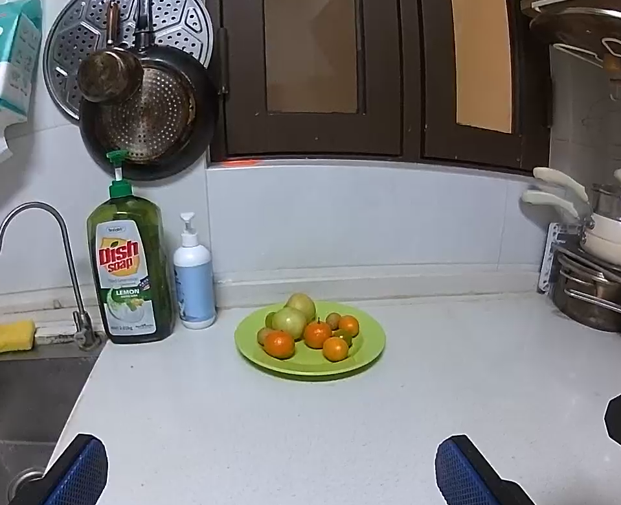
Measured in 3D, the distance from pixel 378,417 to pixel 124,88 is 56.6 centimetres.
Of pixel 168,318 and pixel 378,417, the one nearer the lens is pixel 378,417.
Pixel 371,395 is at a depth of 46.3 centimetres.
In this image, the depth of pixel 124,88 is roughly 51.2 centimetres.
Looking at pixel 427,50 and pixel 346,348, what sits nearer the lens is pixel 346,348.
